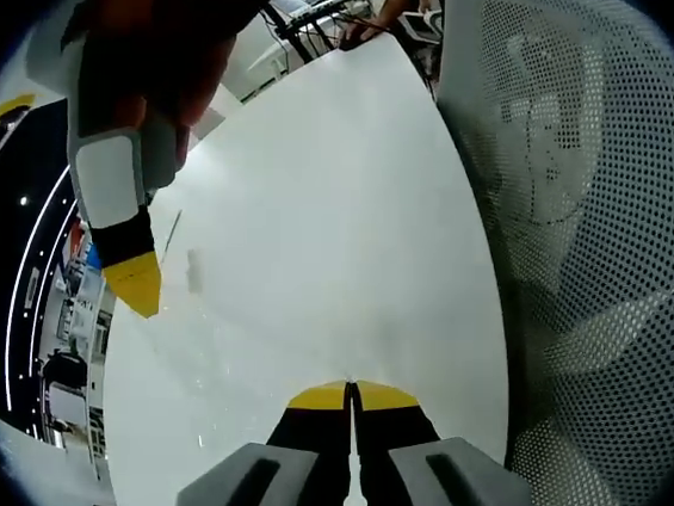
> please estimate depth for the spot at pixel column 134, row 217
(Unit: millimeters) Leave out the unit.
75
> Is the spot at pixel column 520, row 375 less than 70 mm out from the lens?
no
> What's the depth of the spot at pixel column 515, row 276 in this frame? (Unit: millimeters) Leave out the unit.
145
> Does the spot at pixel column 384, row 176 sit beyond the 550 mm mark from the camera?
no
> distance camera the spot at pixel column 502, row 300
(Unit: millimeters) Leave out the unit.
145
